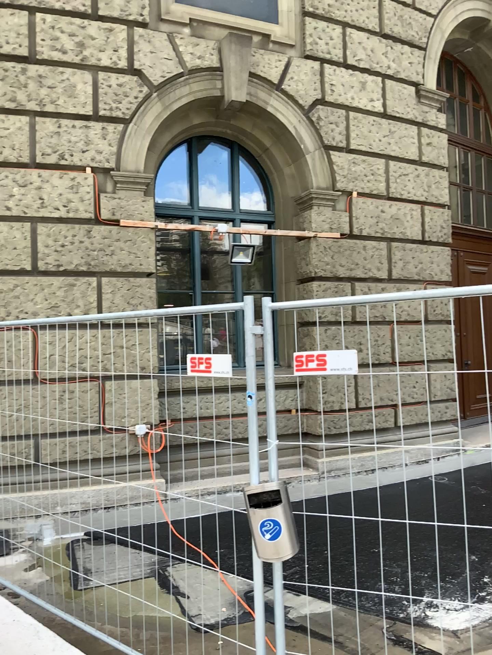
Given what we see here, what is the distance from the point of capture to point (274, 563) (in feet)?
7.34

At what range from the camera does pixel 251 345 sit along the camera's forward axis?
234 cm

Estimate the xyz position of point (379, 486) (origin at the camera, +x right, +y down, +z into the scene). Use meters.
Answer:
(0.53, 0.65, 2.20)

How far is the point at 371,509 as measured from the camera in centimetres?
224

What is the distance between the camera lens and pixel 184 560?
4227mm

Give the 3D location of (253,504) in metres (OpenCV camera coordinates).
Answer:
(0.03, 0.71, 2.17)

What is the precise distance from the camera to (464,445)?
6.86 ft

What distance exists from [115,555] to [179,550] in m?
0.49

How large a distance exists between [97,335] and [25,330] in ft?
1.90

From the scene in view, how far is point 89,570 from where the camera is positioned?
418 cm

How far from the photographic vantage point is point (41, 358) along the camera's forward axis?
3.44m

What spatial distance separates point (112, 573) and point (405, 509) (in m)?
2.84

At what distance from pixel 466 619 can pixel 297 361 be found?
71.0 inches

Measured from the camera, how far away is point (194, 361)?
2549mm

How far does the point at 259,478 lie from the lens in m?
2.32

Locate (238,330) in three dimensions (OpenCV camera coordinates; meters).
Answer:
(-0.04, 0.02, 2.38)
